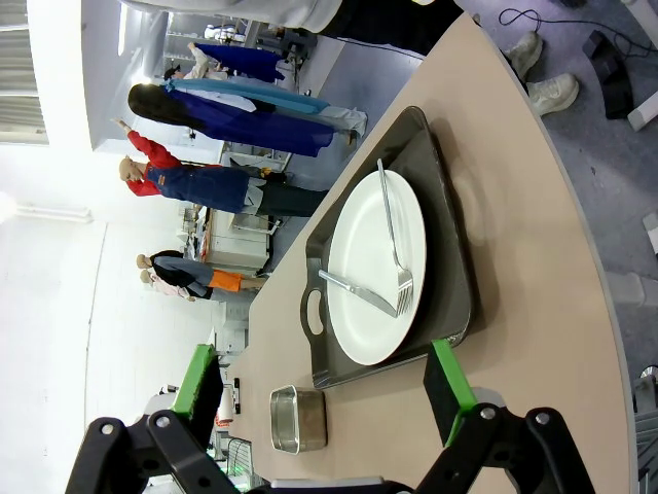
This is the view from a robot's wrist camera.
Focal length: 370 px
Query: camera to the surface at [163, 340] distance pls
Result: 413.3 centimeters
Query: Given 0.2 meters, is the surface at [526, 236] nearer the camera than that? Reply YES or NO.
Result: NO
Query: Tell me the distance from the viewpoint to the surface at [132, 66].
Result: 350.9 centimeters
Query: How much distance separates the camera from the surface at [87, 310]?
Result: 379.4 centimeters
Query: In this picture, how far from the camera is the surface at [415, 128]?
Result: 43.8 centimeters
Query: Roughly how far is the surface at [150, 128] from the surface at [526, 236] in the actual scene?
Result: 436.0 centimeters
